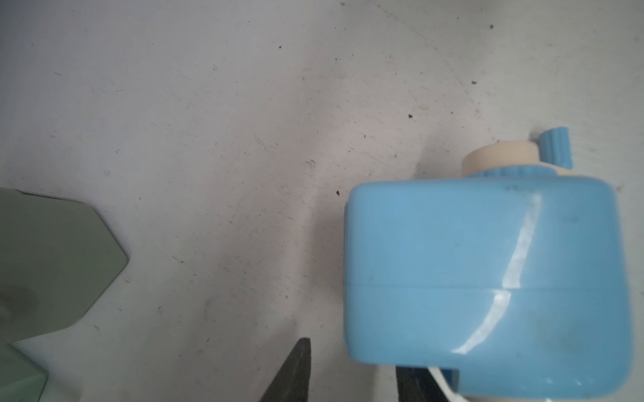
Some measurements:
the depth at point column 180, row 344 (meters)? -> approximately 0.134 m
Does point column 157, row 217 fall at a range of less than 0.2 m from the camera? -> yep
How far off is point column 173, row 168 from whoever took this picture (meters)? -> approximately 0.148 m
